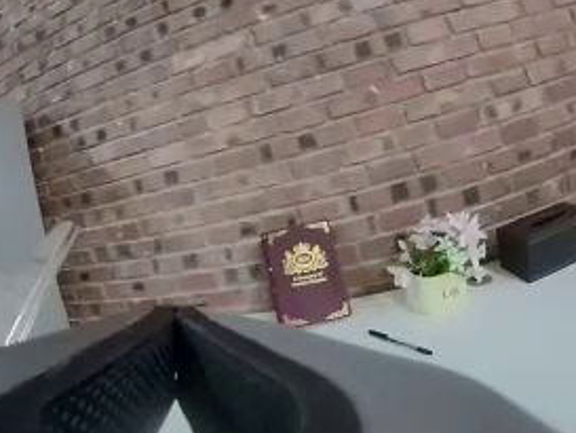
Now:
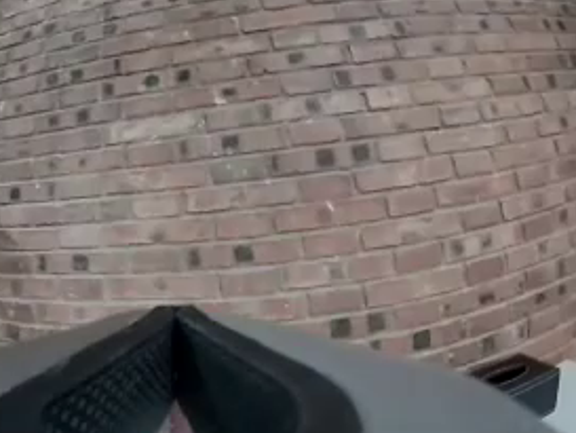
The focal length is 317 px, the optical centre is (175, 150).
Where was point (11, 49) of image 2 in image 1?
[64, 15]
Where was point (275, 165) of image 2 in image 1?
[321, 63]
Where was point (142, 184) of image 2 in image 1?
[211, 101]
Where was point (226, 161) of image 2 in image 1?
[279, 67]
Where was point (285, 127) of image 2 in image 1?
[324, 29]
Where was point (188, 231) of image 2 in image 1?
[258, 131]
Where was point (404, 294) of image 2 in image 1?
[449, 156]
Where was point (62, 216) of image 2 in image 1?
[147, 143]
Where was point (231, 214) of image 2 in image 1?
[291, 110]
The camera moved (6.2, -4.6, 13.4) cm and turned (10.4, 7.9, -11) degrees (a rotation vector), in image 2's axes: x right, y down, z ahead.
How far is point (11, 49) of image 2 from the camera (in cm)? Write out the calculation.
Match in image 1: (64, 15)
Lens distortion: too large to triangulate
Estimated depth ≈ 89.7 cm
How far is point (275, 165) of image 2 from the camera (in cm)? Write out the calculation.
Match in image 1: (321, 63)
Lens distortion: too large to triangulate
Estimated depth ≈ 66.1 cm
